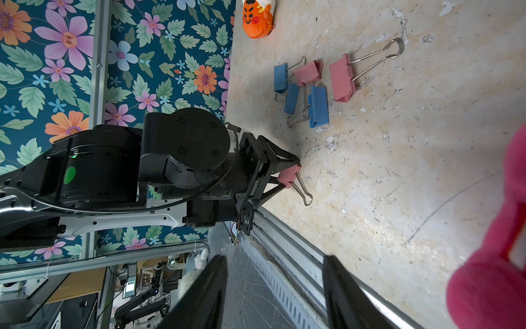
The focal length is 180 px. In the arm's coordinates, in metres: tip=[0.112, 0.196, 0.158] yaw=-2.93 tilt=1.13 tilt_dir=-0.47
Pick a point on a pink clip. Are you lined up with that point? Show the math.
Pink clip: pixel (307, 74)
Where the gripper would land if lowered straight down: (412, 231)
Offset right in the image ≈ -0.118 m
Offset up in the image ≈ 0.205 m
Image right, in the arm's axes = (cos(yaw), sin(yaw)) = (cos(-2.93), sin(-2.93)) = (-0.978, -0.210)
Image up, in the arm's axes = (-sin(yaw), cos(yaw)) = (0.210, -0.978)
Move = offset right * image right + offset up * image up = -0.118 * (-0.978, -0.210) + 0.205 * (0.210, -0.978) = (0.158, -0.176) m
Target = tip + move = (0.112, 0.196) + (0.158, -0.176) = (0.270, 0.020) m
Length of the move = sqrt(0.158^2 + (-0.176)^2) = 0.237 m
Lined up (within 0.02 m)? 0.237 >= 0.02, so no
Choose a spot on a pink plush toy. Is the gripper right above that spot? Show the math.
Pink plush toy: pixel (486, 287)
Where the gripper would land if lowered straight down: (412, 231)
Offset right in the image ≈ 0.058 m
Offset up in the image ≈ -0.007 m
Image right, in the arm's axes = (cos(yaw), sin(yaw)) = (cos(-2.93), sin(-2.93)) = (-0.978, -0.210)
Image up, in the arm's axes = (-sin(yaw), cos(yaw)) = (0.210, -0.978)
Move = offset right * image right + offset up * image up = 0.058 * (-0.978, -0.210) + (-0.007) * (0.210, -0.978) = (-0.058, -0.005) m
Target = tip + move = (0.112, 0.196) + (-0.058, -0.005) = (0.054, 0.191) m
Length of the move = sqrt((-0.058)^2 + (-0.005)^2) = 0.058 m
Lined up (within 0.02 m)? 0.058 >= 0.02, so no
